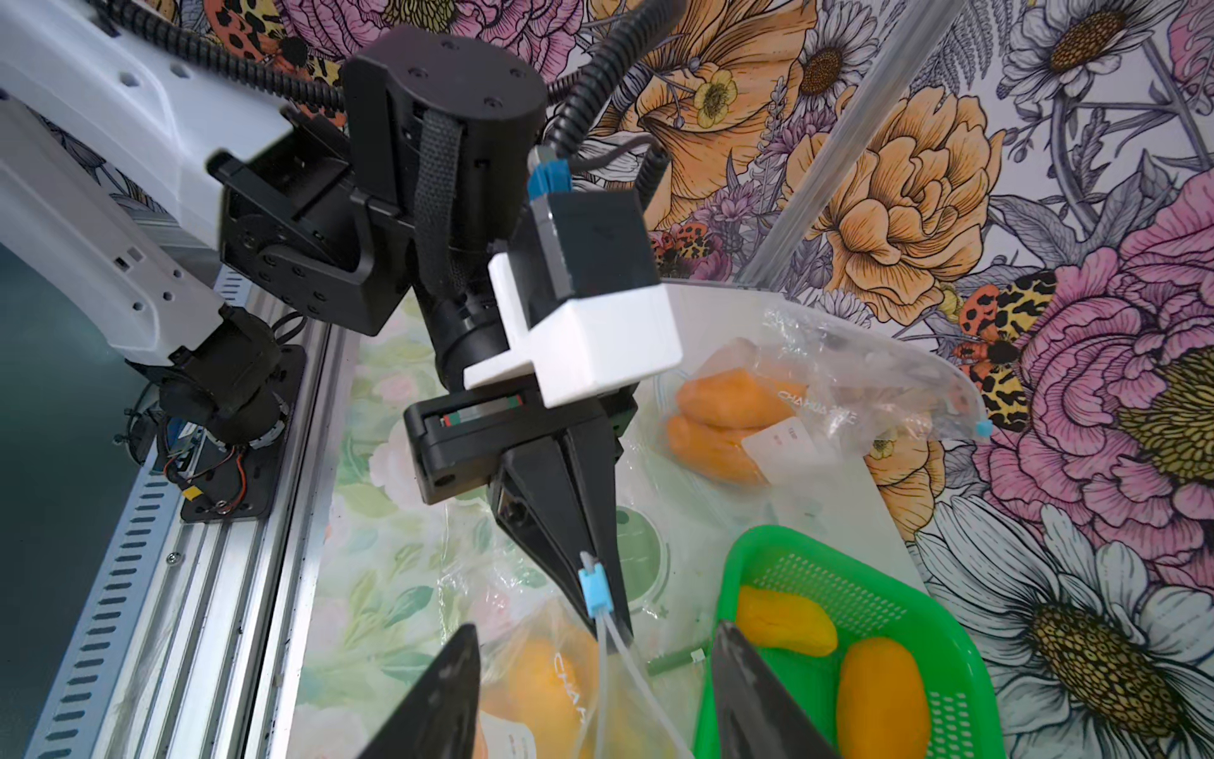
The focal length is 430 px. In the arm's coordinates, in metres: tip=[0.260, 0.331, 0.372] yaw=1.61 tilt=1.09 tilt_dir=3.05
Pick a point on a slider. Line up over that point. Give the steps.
Slider: pixel (596, 588)
Spot straight below the gripper: (506, 696)
Gap right in the image: about 0.012 m
Gap up in the image: about 0.022 m
Image right, in the arm's axes = (cos(yaw), sin(yaw)) = (cos(1.61), sin(1.61)) = (-0.039, 0.999)
Image up, in the arm's axes = (-sin(yaw), cos(yaw)) = (-0.999, -0.039)
Move = gap right * image right + gap up * image up = 0.012 * (-0.039, 0.999) + 0.022 * (-0.999, -0.039) = (-0.022, 0.011) m
Goal = tip + move = (0.260, 0.331) + (-0.022, 0.011) = (0.238, 0.342) m
Distance to move = sqrt((-0.022)^2 + 0.011^2) = 0.025 m
Lined up to begin with (within 0.02 m)? 0.025 >= 0.02, so no
